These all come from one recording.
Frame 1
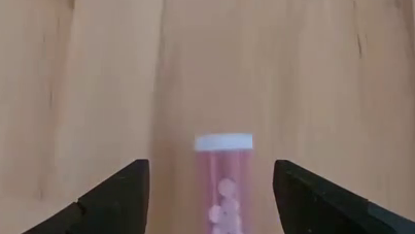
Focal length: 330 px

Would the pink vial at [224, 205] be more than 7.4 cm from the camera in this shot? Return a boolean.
True
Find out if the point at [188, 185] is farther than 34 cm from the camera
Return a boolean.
False
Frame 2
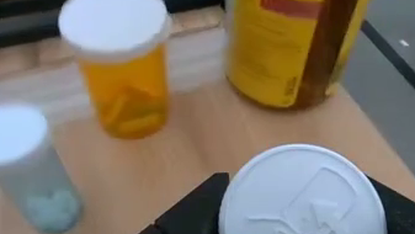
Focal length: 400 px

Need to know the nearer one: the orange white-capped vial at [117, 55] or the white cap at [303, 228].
white cap
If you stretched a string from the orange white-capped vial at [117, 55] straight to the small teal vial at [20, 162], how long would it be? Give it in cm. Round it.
5
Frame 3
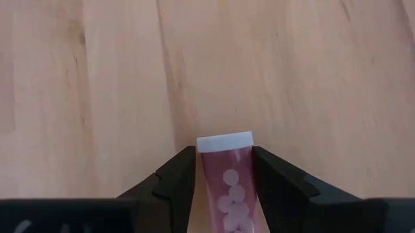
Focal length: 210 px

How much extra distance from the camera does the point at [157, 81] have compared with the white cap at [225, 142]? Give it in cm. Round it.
2
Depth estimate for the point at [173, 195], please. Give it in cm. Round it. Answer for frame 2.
20
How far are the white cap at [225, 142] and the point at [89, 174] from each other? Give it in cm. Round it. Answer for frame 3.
8
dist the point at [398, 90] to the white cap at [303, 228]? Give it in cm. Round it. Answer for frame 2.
172
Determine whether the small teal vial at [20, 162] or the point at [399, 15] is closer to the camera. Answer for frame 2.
small teal vial at [20, 162]
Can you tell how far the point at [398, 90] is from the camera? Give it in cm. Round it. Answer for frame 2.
160
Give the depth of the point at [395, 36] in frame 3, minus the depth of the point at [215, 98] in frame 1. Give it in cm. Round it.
-6
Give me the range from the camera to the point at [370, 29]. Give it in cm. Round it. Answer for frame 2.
184
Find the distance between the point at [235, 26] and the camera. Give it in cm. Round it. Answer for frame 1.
18
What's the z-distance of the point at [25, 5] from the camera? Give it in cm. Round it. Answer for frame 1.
17
